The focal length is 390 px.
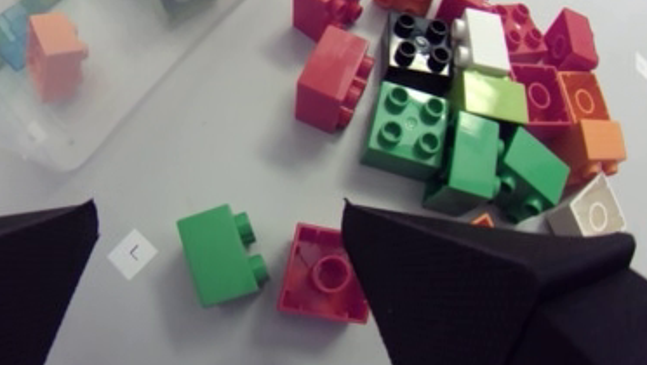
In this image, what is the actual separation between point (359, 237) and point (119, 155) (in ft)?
0.389

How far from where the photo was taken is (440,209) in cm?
16.4

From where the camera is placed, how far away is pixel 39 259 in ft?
0.208

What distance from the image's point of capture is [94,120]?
0.143 metres

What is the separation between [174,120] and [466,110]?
0.417ft

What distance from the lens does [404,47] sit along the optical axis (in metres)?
0.168

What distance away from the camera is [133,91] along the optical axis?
0.156 meters

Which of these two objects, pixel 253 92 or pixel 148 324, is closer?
pixel 148 324

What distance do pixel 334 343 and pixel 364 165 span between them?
0.246ft

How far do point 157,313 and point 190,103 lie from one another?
96 millimetres

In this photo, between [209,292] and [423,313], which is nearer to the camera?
[423,313]

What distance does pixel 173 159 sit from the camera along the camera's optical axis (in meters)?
0.164

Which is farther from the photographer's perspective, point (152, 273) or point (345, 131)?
point (345, 131)

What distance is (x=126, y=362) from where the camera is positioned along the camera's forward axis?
0.138 meters

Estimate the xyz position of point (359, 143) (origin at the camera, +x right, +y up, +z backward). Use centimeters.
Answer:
(1.6, 1.7, -17.4)

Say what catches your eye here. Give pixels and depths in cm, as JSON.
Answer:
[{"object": "green brick", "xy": [221, 254], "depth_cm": 12.5}, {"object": "red brick", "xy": [322, 275], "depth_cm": 14.0}]

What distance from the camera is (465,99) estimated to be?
150 mm

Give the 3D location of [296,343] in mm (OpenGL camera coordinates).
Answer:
(-7, -64, -149)
